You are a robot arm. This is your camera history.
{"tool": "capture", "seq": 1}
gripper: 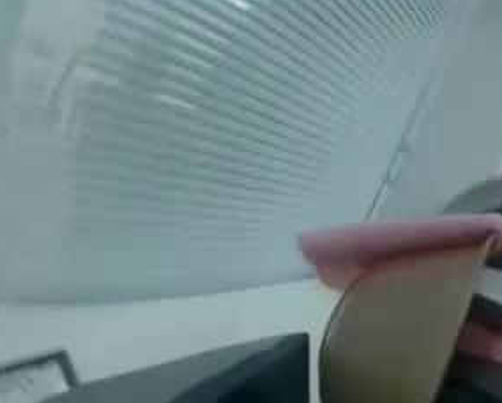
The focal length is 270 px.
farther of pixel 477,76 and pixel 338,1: Pixel 477,76.
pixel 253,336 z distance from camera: 44.3 cm.
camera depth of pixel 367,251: 9.1 cm.
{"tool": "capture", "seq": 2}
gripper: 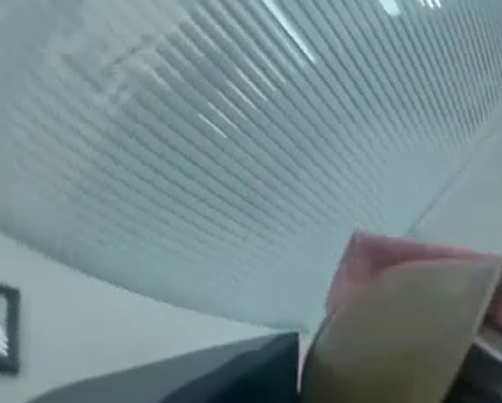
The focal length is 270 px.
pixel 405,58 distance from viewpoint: 41.4 cm.
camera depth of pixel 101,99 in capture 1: 34.2 cm.
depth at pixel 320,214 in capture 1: 61.0 cm.
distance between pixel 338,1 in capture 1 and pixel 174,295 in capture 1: 62.1 cm.
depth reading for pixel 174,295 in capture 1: 51.6 cm.
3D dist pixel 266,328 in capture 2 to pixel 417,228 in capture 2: 48.9 cm.
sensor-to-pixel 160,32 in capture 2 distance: 33.5 cm.
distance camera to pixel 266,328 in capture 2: 61.5 cm.
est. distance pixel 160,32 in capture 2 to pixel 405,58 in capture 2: 42.2 cm.
